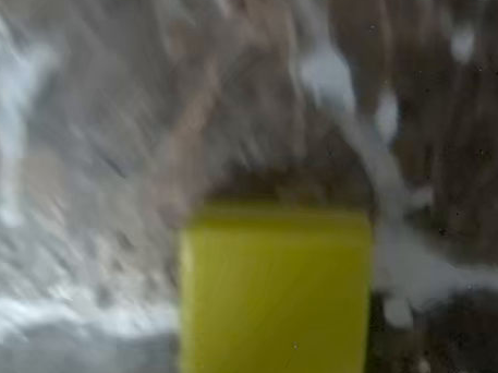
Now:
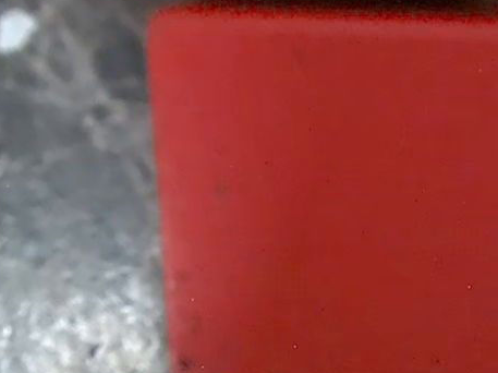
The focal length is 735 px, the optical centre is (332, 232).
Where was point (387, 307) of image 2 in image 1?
out of view
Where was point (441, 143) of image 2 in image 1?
out of view
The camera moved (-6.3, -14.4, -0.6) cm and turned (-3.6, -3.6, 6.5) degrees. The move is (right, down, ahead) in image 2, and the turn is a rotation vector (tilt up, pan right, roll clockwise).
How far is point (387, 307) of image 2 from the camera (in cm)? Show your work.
Same point in image 1: out of view, so can't triangulate
Depth ≈ 6.3 cm
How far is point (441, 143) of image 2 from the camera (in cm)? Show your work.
Same point in image 1: out of view, so can't triangulate
Depth ≈ 5.8 cm
